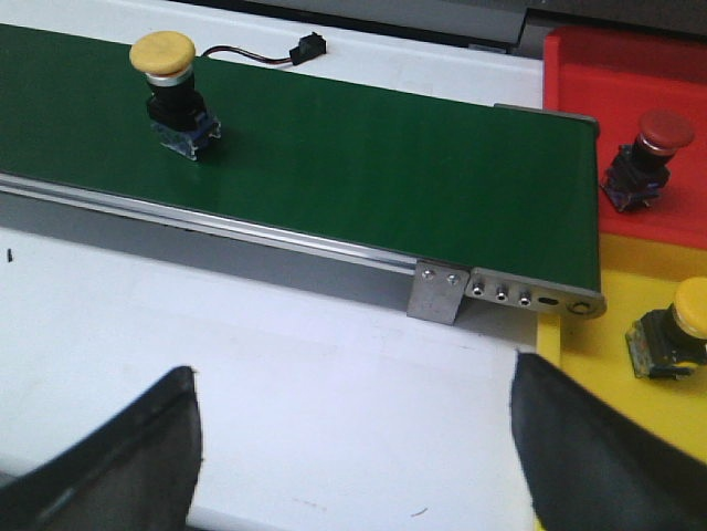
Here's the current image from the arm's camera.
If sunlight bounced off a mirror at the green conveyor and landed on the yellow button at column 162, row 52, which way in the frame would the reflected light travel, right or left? Left.
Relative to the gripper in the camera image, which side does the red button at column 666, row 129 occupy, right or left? Right.
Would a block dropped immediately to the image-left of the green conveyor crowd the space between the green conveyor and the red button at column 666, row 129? No.
